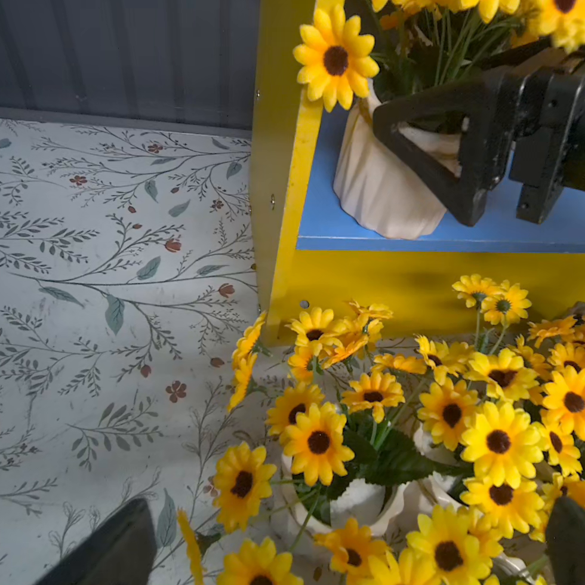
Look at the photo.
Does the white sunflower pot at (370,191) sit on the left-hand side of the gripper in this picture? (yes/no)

No

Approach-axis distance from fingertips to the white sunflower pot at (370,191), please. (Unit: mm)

The white sunflower pot at (370,191) is 204 millimeters ahead.

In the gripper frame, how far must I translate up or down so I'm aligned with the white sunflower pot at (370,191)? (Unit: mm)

Go 22 millimeters up.

